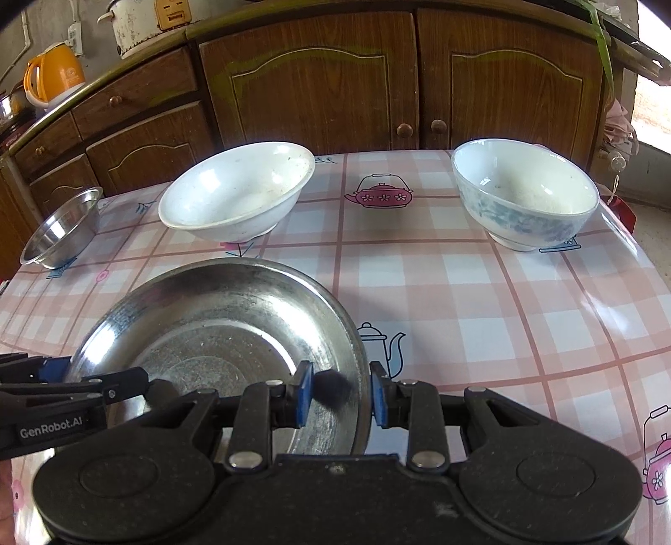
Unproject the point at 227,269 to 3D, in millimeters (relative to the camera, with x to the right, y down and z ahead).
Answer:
(-67, -16, 186)

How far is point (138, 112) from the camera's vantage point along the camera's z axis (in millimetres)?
476

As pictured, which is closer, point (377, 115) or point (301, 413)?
point (301, 413)

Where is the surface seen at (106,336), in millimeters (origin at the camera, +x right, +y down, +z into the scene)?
(-154, 28, 168)

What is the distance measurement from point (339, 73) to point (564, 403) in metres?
0.526

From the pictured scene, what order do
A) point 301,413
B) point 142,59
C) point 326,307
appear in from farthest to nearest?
point 142,59
point 326,307
point 301,413

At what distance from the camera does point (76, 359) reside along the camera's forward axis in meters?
0.148

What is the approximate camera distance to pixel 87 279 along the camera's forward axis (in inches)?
11.17

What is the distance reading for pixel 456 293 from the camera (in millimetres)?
211

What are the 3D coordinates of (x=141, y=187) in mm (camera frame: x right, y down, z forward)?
(-466, -257, 615)

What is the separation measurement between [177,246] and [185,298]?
0.423 feet

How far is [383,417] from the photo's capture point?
0.098m

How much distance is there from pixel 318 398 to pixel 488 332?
0.117 meters

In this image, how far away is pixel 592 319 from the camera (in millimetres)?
173

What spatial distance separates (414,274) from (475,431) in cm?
16.8

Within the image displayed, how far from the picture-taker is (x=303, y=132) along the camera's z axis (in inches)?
19.93

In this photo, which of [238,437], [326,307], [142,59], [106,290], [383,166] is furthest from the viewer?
[142,59]

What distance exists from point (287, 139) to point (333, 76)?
0.478 ft

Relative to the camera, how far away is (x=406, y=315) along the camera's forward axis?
8.06 inches

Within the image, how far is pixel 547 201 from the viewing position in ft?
0.753

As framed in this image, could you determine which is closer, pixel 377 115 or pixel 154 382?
pixel 154 382

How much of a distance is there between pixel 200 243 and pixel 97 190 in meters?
0.254

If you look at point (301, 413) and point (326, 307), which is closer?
point (301, 413)
